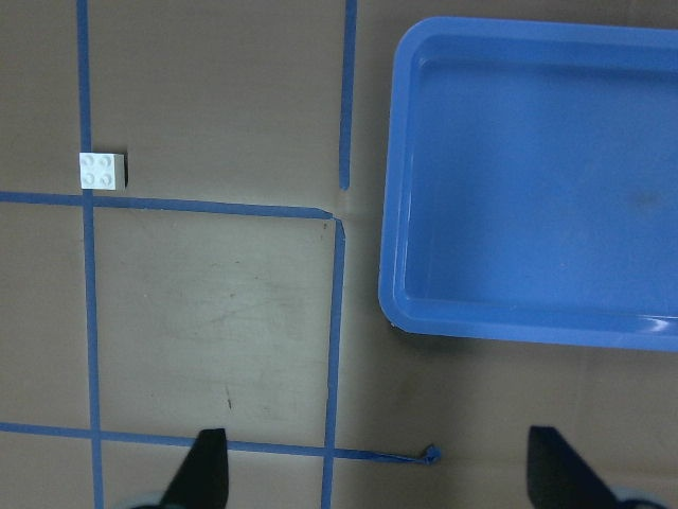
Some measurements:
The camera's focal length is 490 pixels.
How far back from the lens is the spot at (146,419)? Answer: 50.5 cm.
Distance of the spot at (208,122) from camera < 24 cm? Answer yes or no. Answer: No.
what depth is the spot at (566,164) at Answer: 44.3 cm.
Tell me the distance from the viewpoint to the spot at (238,413). Answer: 49.9 cm.
For this image, determine the depth of the spot at (91,69). Answer: 45.2 cm.
Less than 30 cm between the lens and the spot at (450,445)? Answer yes or no. Answer: No.
